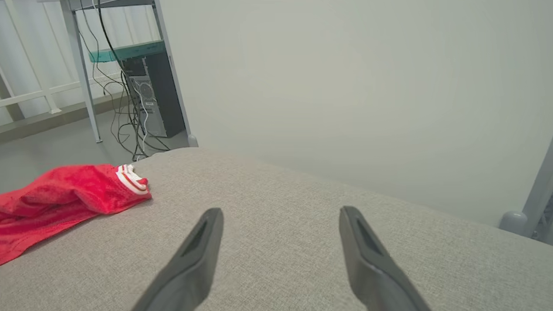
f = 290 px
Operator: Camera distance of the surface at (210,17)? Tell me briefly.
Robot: I'd estimate 79.8 cm.
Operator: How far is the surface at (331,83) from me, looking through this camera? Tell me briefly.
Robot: I'd say 66.0 cm.
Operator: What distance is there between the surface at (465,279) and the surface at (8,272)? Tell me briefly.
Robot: roughly 46.9 cm
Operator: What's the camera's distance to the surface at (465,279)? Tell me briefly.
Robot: Depth: 23.8 cm.
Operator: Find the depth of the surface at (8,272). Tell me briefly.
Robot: I'd say 30.0 cm.
